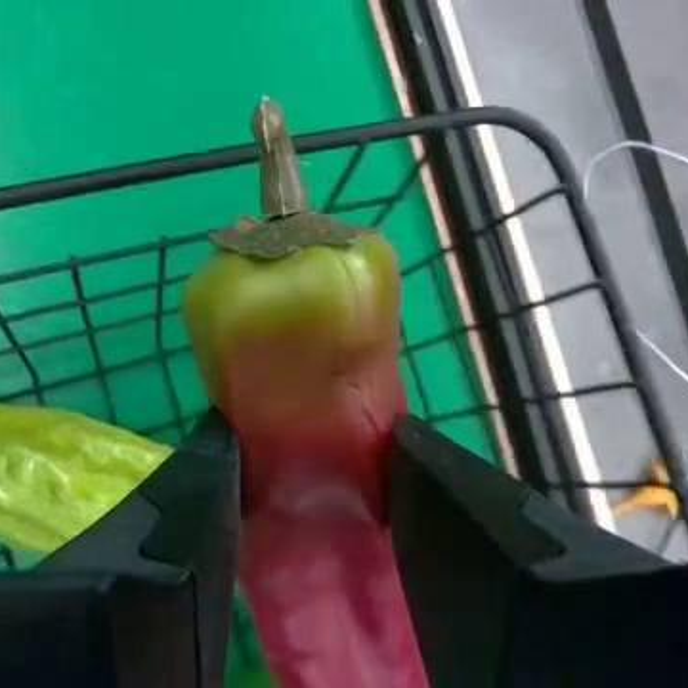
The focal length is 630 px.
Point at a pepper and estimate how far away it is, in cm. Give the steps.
Location: (293, 297)
Endpoints: (212, 401), (401, 388)
Size in pixels = sqrt((401 - 212)^2 + (401 - 388)^2) = 189 px
Physical size: about 3.0 cm
Depth = focal length * physical size / size in pixels = 630 * 3.0 / 189 = 10.0 cm
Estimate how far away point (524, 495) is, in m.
0.07
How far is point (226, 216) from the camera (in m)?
0.28
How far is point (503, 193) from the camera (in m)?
0.31
